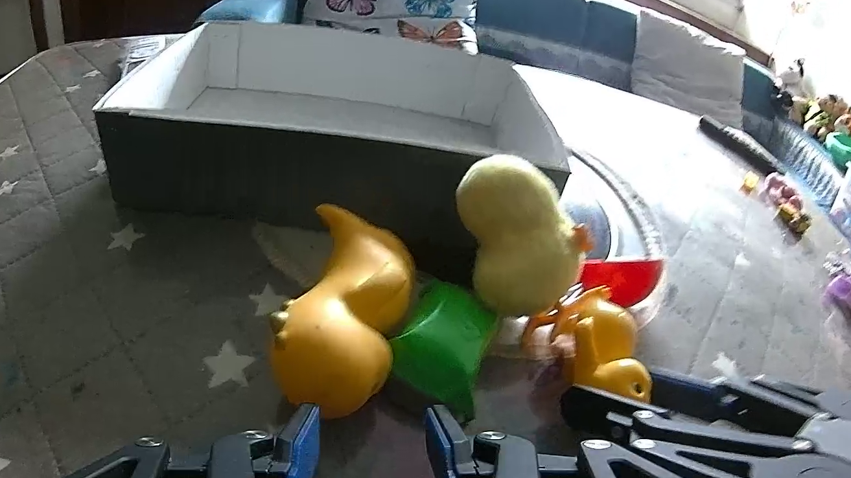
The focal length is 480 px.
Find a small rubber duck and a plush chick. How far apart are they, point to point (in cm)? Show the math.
Small rubber duck: at (611, 348), depth ~ 20.5 cm
Plush chick: at (514, 238), depth ~ 21.7 cm
Offset across the image ~ 6.8 cm
Depth offset = 21.7 - 20.5 = 1.2 cm
Total distance = sqrt(offset across the image**2 + depth offset**2) = sqrt(6.8**2 + 1.2**2) = 6.9 cm
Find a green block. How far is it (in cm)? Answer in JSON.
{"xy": [442, 342], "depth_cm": 20.0}
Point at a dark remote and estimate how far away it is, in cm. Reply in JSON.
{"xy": [741, 147], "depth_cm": 54.4}
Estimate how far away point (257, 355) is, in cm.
21.7
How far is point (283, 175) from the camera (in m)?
0.26
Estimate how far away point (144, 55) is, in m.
0.45
